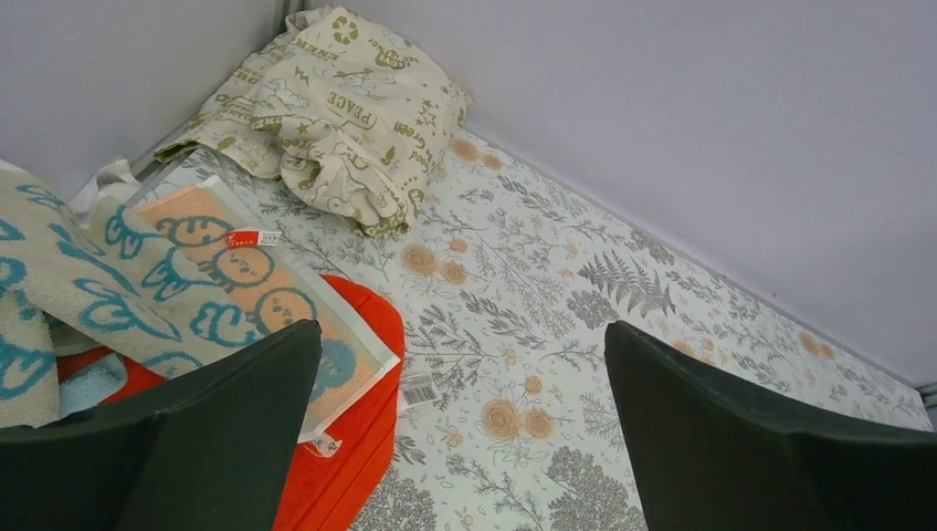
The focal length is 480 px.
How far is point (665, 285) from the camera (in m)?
0.664
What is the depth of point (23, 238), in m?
0.262
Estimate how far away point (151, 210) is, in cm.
40.8
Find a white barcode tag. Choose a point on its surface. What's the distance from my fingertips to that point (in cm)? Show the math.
Where the fingertips would meet: pixel (462, 333), depth ~ 14.9 cm
White barcode tag: pixel (418, 387), depth ~ 42.2 cm
Ahead = object depth - fingertip depth = 42.2 - 14.9 = 27.3 cm
Right of the fingertips ~ -4.4 cm
Down from the fingertips ~ 8.5 cm
Distance = sqrt(ahead**2 + right**2 + down**2) = sqrt(27.3**2 + (-4.4)**2 + 8.5**2) = 28.9 cm
